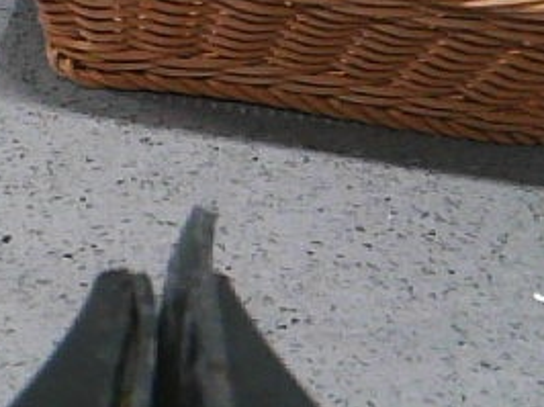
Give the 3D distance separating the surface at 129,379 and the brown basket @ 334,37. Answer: around 20.9 cm
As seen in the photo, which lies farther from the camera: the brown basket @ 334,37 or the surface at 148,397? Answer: the brown basket @ 334,37
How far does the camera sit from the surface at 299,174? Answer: around 29.8 cm
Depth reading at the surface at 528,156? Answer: around 34.2 cm
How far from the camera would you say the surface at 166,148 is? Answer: around 29.4 cm
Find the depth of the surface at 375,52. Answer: around 29.9 cm
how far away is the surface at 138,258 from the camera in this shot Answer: around 24.6 cm
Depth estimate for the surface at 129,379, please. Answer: around 9.8 cm
